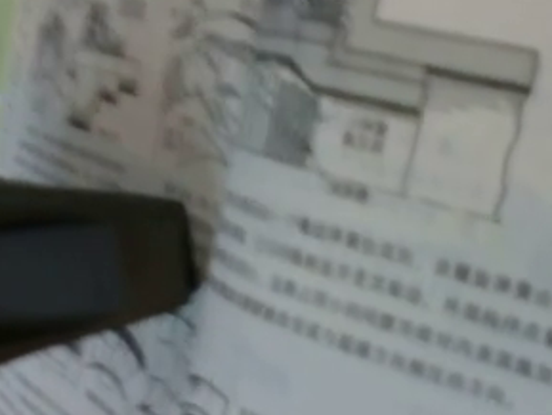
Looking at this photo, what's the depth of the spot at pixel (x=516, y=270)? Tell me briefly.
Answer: Approximately 16.8 centimeters.
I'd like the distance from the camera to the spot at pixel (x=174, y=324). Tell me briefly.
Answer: 25.4 centimeters, roughly.
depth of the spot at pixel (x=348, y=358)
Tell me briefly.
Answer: Roughly 19.0 centimeters from the viewpoint.
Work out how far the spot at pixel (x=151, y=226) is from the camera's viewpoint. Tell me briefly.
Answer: Roughly 24.8 centimeters from the viewpoint.
